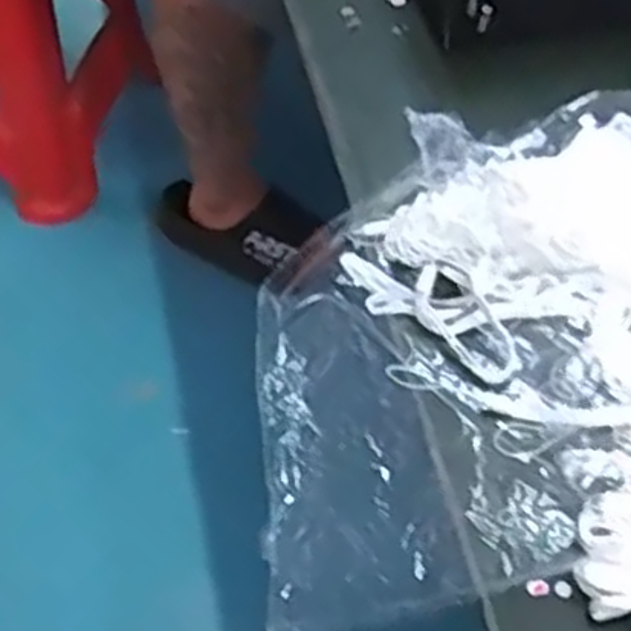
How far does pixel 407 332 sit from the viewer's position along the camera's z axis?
471mm

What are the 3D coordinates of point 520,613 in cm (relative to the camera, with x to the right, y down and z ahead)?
(7.8, 11.4, 39.0)

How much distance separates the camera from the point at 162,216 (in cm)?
148.8

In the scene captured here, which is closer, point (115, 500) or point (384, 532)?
point (384, 532)

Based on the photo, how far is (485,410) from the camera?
441 mm

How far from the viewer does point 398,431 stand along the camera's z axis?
445 millimetres

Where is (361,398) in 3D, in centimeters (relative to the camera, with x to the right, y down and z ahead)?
(2.0, 3.7, 45.8)

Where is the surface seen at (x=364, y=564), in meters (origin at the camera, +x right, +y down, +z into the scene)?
(0.020, 0.101, 0.411)

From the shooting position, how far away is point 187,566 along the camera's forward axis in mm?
1371

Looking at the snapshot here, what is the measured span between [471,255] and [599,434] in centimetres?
9.8

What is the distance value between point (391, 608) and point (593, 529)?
0.09 metres

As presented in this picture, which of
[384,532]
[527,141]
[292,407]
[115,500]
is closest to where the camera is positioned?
[384,532]

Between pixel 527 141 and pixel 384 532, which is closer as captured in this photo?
pixel 384 532

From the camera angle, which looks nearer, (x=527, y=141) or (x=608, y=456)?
(x=608, y=456)

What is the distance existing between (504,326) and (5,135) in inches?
45.67

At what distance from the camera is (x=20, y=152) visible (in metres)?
1.48

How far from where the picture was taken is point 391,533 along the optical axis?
16.42 inches

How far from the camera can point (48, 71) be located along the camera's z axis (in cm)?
141.8

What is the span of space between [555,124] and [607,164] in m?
0.03

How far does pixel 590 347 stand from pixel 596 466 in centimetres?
6.0

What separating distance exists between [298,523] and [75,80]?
1.15 meters

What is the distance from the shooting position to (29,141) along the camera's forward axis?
4.838 feet

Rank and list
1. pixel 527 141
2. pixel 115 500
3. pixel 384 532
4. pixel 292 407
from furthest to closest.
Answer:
pixel 115 500
pixel 527 141
pixel 292 407
pixel 384 532
